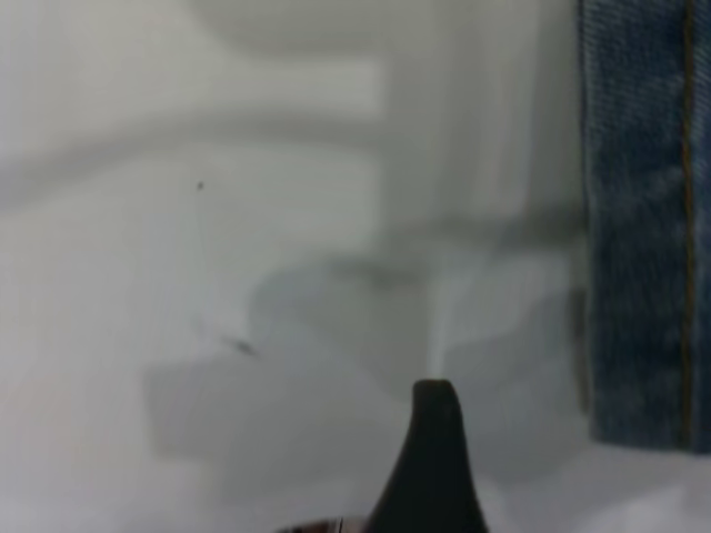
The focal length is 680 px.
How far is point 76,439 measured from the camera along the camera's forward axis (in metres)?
0.122

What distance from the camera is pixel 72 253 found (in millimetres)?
112

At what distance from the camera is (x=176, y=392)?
0.398ft

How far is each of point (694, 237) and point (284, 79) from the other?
0.252 feet

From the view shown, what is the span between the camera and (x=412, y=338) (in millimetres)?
121

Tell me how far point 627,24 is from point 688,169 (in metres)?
0.027

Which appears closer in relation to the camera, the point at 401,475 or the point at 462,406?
the point at 401,475

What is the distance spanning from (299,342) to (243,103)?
42 mm

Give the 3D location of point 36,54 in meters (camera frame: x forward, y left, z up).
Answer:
(0.102, 0.049, 0.033)

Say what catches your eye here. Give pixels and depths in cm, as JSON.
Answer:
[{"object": "hem", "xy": [638, 222], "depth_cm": 12.1}]

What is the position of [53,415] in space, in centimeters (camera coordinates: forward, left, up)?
(12.0, 5.4, -2.5)

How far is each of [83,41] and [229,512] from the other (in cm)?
8.4

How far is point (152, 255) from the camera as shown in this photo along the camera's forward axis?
11.4 centimetres

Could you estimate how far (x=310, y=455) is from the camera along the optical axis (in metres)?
0.126

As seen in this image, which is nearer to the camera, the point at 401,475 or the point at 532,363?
the point at 401,475

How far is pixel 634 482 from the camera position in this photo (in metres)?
0.137

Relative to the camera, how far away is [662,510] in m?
0.140
